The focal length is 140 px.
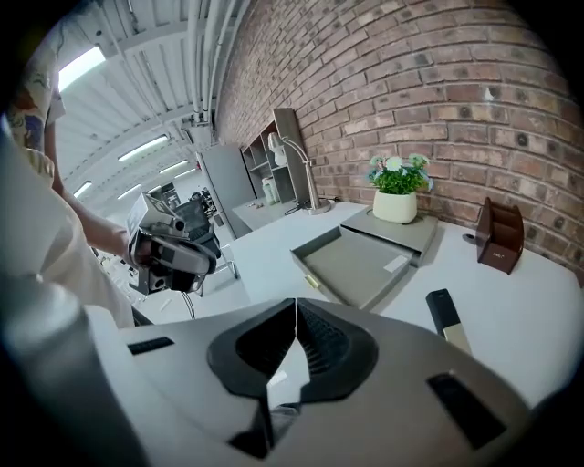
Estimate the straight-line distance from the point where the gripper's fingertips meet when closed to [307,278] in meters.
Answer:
0.19

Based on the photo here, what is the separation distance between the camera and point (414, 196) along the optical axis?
293 mm

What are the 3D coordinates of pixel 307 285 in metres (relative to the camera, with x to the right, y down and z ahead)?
(0.028, 0.119, 0.298)

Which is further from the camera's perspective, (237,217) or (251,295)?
(237,217)

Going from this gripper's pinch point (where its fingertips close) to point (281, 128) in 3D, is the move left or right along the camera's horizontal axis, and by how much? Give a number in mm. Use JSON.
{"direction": "left", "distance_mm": 71}

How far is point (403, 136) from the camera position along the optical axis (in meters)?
0.33

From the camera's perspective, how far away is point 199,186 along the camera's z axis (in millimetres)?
4319

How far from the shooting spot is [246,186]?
6.022 ft

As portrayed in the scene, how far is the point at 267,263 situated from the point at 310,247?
13.9 centimetres

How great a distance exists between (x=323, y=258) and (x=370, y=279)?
0.440ft

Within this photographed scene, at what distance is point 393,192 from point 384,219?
0.259 ft

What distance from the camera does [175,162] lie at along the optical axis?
3.66m

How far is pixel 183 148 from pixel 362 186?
580.8 cm

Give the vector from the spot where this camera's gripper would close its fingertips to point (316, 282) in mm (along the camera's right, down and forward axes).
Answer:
(49, 48, 165)

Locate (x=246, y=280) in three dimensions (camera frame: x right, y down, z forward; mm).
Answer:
(-135, 132, 360)

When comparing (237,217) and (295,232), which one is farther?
(237,217)

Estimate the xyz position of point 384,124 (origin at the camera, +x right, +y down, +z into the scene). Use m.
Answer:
(0.316, -0.385, 0.362)

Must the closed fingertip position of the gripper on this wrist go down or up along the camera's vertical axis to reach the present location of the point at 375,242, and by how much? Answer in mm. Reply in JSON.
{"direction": "up", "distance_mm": 30}

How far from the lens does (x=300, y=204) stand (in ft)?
2.68

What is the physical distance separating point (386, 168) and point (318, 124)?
50.9 centimetres

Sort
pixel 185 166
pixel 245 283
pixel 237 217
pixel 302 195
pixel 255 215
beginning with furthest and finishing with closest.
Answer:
pixel 185 166
pixel 237 217
pixel 255 215
pixel 302 195
pixel 245 283

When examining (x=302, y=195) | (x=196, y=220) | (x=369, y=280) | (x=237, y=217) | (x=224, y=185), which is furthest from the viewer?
(x=237, y=217)

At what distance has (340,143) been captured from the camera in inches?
21.98

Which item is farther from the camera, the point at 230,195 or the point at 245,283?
the point at 230,195

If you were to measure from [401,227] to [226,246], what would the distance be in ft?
8.10

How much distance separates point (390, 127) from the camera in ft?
1.16

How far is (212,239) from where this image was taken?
1466mm
